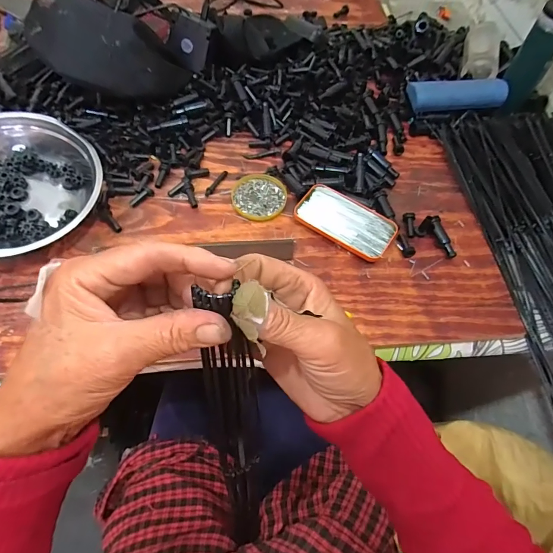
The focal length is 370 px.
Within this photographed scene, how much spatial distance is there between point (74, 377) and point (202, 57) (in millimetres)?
640

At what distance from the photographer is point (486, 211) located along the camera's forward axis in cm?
59.1

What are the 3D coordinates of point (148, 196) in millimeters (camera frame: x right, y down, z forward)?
(-196, -123, 565)

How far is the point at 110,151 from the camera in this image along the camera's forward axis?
595mm

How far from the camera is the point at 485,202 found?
597 millimetres

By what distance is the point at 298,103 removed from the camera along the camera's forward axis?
0.657m

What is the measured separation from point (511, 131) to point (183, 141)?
56.8 cm

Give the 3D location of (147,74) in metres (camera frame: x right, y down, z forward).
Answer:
(-0.211, -0.331, 0.604)

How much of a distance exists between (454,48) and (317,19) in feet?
1.003

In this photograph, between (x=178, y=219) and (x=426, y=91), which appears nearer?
(x=178, y=219)

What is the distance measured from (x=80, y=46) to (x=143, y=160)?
0.191 meters

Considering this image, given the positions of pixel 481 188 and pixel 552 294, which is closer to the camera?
pixel 552 294

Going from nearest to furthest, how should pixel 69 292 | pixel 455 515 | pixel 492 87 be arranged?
pixel 69 292
pixel 455 515
pixel 492 87

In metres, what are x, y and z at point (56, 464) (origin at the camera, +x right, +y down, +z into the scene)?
(-0.125, 0.106, 0.209)

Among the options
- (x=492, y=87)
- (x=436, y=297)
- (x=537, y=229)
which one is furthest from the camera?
(x=492, y=87)

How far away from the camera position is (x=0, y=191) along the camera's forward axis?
52.6 centimetres

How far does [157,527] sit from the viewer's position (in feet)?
1.616

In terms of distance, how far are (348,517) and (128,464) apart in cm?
34.0

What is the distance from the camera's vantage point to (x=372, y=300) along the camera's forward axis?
1.662 feet

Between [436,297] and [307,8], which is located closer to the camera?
[436,297]

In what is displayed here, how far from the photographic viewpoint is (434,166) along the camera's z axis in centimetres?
64.1

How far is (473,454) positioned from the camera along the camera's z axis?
62.2 centimetres

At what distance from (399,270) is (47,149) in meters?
0.575
